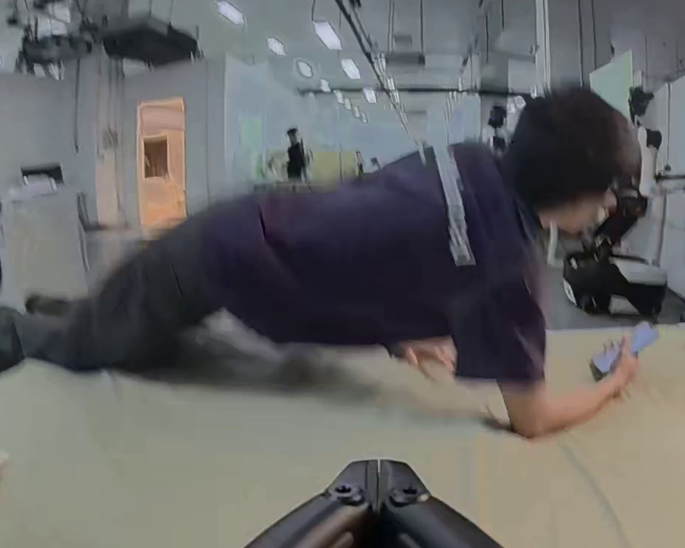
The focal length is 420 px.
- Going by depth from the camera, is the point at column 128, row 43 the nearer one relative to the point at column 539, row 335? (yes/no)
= No.
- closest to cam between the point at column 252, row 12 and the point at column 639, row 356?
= point at column 639, row 356
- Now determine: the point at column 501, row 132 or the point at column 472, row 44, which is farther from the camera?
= point at column 472, row 44
